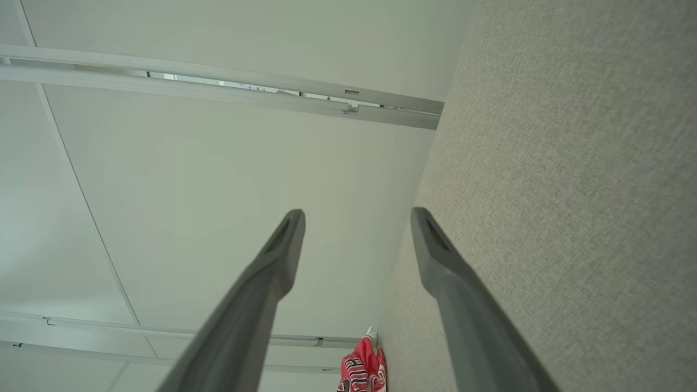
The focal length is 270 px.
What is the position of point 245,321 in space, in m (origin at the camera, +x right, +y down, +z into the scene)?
(-0.025, 0.031, 0.065)

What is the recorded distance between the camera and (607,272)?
141 mm

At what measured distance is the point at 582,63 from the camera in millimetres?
166

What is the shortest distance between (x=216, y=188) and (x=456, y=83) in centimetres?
69.6

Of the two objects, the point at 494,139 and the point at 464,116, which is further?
the point at 464,116

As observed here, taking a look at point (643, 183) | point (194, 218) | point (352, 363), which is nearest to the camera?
point (643, 183)

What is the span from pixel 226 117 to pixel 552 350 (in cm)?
75.0

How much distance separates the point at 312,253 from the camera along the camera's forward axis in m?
0.926

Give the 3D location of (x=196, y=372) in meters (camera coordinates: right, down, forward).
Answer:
(-0.030, 0.036, 0.053)

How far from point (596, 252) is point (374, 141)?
614 millimetres

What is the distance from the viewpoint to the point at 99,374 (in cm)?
105.5

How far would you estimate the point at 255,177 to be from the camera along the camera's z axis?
77.4cm

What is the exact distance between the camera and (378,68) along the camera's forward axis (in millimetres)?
648

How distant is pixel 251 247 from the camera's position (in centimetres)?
89.9

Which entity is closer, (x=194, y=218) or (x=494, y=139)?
(x=494, y=139)

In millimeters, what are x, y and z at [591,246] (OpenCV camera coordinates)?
(142, 30, 151)

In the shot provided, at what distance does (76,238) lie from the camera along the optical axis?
2.726 feet

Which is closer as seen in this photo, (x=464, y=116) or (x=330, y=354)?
(x=464, y=116)

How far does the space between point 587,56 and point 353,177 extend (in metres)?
0.636

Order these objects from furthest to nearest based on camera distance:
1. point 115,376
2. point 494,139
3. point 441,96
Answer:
1. point 115,376
2. point 441,96
3. point 494,139

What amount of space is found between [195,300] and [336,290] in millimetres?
552

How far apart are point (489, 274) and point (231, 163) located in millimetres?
702

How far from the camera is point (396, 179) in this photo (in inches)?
31.09
